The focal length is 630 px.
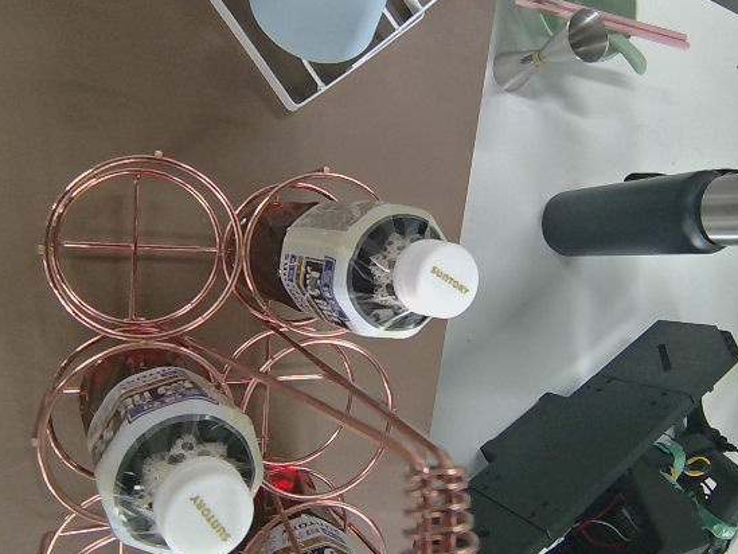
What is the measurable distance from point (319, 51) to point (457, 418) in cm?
40.1

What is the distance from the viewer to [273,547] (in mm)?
351

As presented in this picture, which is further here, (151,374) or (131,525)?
(151,374)

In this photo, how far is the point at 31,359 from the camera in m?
0.385

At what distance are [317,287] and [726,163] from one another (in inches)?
26.65

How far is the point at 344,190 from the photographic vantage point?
46.2cm

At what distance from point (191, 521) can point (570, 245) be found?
0.502 m

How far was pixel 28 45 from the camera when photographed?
15.00 inches

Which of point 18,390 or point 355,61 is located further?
point 355,61

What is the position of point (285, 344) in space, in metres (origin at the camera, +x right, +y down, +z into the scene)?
(-0.059, 0.048, 0.447)

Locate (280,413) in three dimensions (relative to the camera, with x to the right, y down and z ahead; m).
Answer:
(-0.063, 0.097, 0.446)

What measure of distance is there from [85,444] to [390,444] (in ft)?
0.833

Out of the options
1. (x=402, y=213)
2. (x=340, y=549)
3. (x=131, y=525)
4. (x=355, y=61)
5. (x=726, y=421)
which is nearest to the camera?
(x=131, y=525)

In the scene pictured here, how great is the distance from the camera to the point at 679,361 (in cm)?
59.9

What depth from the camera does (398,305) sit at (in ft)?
0.909

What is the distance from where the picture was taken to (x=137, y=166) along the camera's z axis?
15.88 inches

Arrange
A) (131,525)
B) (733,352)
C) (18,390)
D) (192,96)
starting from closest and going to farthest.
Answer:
(131,525), (18,390), (192,96), (733,352)

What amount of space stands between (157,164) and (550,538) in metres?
0.398

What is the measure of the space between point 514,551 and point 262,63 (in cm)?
40.6

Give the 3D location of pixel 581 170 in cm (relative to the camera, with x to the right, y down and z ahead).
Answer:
(23.3, -11.7, 67.7)

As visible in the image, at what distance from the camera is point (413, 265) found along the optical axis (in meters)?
0.256

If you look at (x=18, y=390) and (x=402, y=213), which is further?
(x=18, y=390)

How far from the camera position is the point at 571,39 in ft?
1.783
